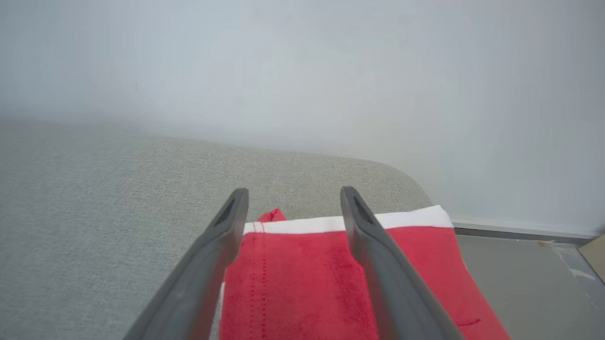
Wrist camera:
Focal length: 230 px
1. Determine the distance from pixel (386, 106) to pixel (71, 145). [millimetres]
450 millimetres
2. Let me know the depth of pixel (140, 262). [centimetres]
18.4 centimetres
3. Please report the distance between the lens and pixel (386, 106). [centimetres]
39.5 centimetres
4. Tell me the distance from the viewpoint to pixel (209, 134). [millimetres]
447 millimetres
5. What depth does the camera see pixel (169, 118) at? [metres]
0.428 metres
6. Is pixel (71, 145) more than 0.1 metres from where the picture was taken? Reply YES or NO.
YES
